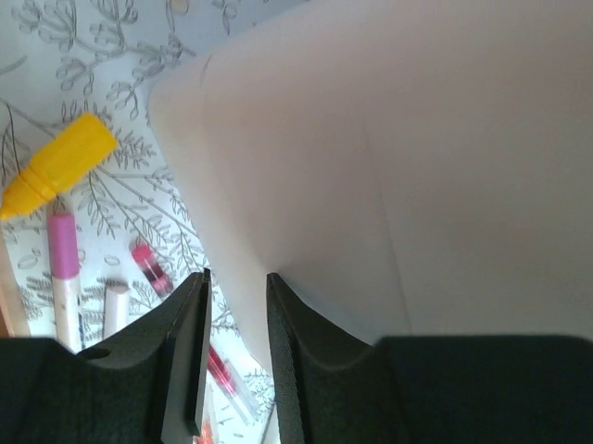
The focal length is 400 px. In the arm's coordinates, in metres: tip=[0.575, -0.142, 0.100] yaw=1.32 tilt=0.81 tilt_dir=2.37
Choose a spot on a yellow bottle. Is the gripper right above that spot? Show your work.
Yellow bottle: pixel (82, 145)
Where the gripper would land: (169, 235)
Offset right in the picture ≈ -0.043 m
Offset up in the picture ≈ 0.049 m
Picture right, in the arm's axes = (cos(yaw), sin(yaw)) = (cos(1.32), sin(1.32)) = (0.248, 0.969)
Picture up, in the arm's axes = (-sin(yaw), cos(yaw)) = (-0.969, 0.248)
Move = offset right × picture right + offset up × picture up = -0.043 × (0.248, 0.969) + 0.049 × (-0.969, 0.248) = (-0.058, -0.030) m
Goal = tip + move = (0.575, -0.142) + (-0.058, -0.030) = (0.517, -0.172) m
Length of the move = √((-0.058)² + (-0.030)²) = 0.065 m
Lined up (within 0.02 m)? 0.065 ≥ 0.02, so no
